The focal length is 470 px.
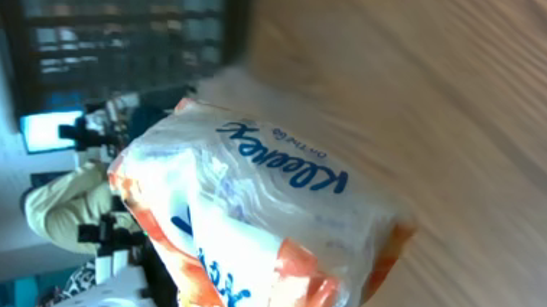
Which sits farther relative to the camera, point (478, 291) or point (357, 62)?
point (357, 62)

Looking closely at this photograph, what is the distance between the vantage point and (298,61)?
48.3cm

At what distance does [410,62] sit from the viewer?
320 millimetres

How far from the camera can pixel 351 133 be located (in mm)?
403

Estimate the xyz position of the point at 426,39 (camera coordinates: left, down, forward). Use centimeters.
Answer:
(-10.0, -7.4, 30.2)

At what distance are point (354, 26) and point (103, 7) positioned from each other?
28.2 cm

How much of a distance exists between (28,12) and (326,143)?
0.32 metres

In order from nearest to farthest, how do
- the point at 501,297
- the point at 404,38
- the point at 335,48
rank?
the point at 501,297 → the point at 404,38 → the point at 335,48

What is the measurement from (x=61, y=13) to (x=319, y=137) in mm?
294

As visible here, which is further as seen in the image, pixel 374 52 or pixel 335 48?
pixel 335 48

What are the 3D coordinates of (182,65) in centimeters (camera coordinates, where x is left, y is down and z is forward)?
(11.1, -10.8, 59.1)

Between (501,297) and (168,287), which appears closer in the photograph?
(501,297)

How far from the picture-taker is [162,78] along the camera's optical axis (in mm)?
590

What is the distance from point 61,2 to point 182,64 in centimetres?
15.0

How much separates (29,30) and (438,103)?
412 millimetres

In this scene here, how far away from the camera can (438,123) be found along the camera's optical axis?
301mm

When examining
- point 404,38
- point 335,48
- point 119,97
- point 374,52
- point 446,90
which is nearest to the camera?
point 446,90

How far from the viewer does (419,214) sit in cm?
32.8

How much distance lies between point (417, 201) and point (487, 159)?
0.07 meters

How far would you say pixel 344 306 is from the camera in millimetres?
68

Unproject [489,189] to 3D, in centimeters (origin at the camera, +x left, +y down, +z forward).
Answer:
(-12.7, 2.1, 26.6)

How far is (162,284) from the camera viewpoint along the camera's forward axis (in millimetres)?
482

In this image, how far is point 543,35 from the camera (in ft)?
0.73
